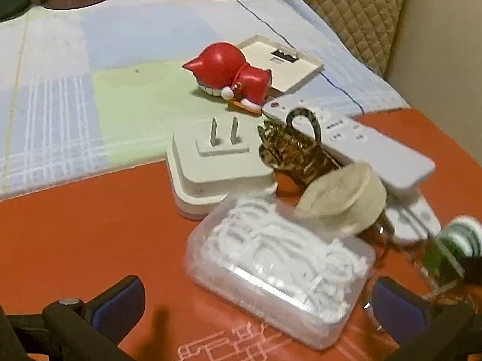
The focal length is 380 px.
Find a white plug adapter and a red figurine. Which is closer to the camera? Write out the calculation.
White plug adapter: pixel (211, 162), depth ≈ 22.1 cm
Red figurine: pixel (250, 85), depth ≈ 29.4 cm
Depths: 22.1 < 29.4
Answer: white plug adapter
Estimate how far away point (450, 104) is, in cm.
80.9
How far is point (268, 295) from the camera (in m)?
0.173
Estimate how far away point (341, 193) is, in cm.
20.5
